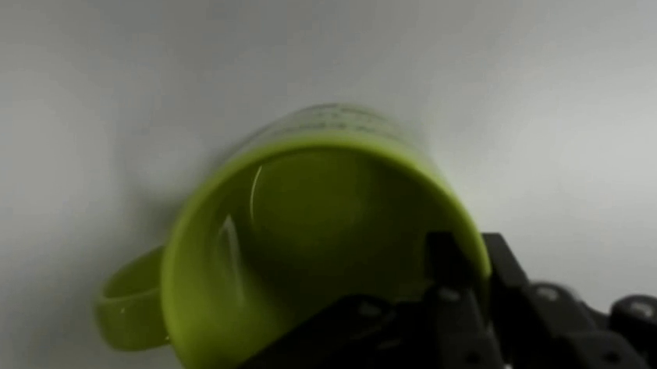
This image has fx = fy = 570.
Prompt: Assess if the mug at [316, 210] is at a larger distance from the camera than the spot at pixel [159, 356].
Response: No.

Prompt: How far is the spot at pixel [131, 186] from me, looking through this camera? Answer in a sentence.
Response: The z-distance from the camera to the spot at pixel [131, 186] is 241 millimeters.

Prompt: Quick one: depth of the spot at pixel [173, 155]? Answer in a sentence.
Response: The distance between the lens and the spot at pixel [173, 155] is 238 millimeters.

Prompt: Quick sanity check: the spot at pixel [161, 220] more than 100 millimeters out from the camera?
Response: Yes.

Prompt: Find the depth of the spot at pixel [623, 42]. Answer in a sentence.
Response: The spot at pixel [623, 42] lies at roughly 221 millimeters from the camera.

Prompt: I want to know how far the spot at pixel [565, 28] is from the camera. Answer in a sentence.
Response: The depth of the spot at pixel [565, 28] is 221 millimeters.

